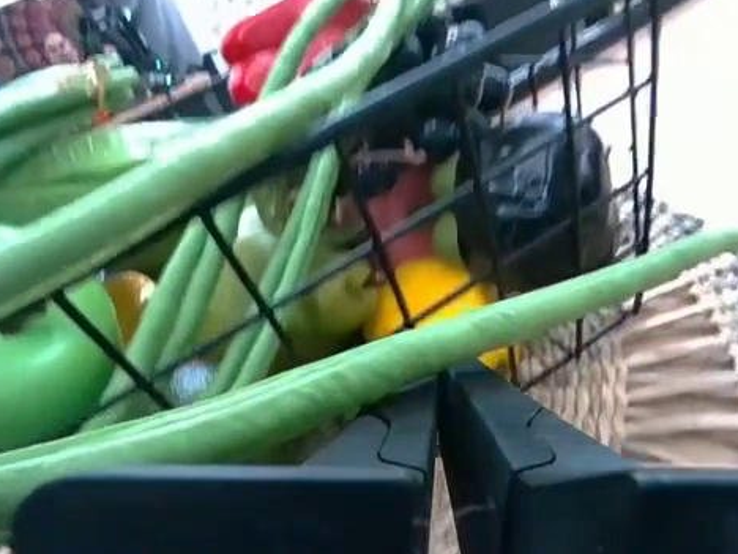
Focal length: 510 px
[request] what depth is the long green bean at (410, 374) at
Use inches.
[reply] ~3.4 in
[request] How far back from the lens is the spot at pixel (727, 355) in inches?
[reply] ~6.8 in
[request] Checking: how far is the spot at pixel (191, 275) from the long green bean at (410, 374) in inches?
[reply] ~4.0 in
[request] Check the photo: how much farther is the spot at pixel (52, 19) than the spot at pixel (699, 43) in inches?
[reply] ~83.1 in
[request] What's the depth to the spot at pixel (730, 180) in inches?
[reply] ~9.9 in
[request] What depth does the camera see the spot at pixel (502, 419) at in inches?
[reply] ~2.7 in
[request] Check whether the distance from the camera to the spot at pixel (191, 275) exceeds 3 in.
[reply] Yes
